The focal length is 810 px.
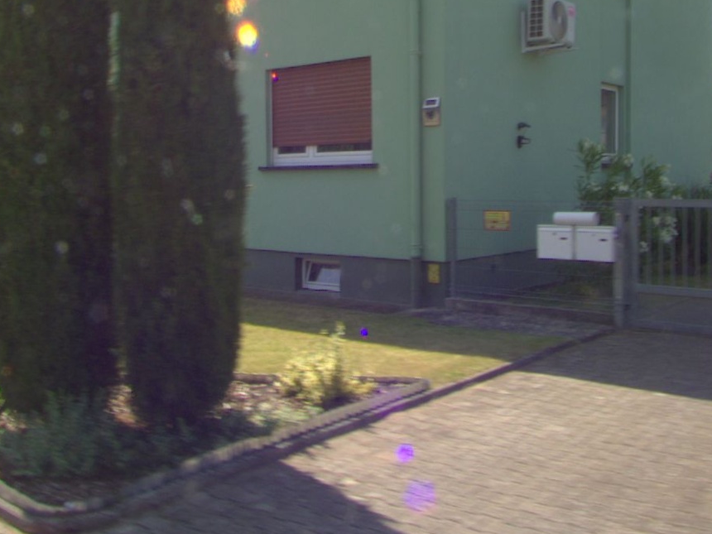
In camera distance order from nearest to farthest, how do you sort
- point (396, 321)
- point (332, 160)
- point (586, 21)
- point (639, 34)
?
point (396, 321) → point (332, 160) → point (586, 21) → point (639, 34)

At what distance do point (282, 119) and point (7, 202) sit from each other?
676 cm

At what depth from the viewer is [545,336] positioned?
24.9ft

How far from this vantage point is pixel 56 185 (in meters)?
4.09

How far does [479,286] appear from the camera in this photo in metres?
9.66

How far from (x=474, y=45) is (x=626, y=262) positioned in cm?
301

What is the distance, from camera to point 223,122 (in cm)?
411

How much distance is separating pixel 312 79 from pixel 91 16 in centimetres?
614

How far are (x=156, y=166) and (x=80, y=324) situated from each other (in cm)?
93

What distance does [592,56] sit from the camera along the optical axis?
11.8 meters

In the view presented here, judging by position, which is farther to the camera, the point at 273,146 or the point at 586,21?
the point at 586,21

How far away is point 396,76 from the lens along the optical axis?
9.29m

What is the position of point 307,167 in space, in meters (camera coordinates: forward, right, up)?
(10.18, -0.62, 1.20)

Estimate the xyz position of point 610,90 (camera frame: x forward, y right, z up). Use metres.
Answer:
(12.81, 3.97, 2.66)

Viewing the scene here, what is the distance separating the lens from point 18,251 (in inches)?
162

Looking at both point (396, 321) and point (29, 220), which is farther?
point (396, 321)

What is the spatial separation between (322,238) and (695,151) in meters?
8.83

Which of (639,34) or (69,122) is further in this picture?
(639,34)

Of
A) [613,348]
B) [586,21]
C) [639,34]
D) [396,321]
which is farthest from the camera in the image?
[639,34]

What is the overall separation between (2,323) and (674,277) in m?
9.86

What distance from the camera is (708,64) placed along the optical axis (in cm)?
1596

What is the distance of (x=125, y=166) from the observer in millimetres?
4018

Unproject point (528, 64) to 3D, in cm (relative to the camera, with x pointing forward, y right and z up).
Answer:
(1032, 220, 247)
